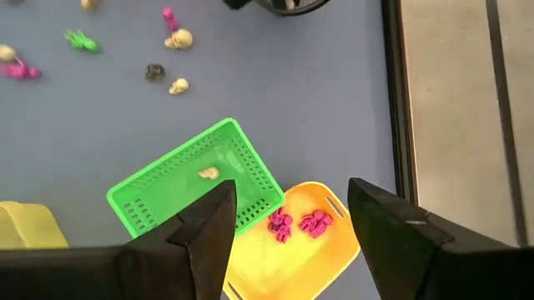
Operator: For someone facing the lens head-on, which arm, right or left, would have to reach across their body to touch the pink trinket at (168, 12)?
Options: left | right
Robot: left
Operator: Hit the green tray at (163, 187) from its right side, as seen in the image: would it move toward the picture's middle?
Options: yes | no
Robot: no
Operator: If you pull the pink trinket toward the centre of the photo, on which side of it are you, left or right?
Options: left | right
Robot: right
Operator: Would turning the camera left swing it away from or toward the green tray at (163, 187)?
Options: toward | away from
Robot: toward
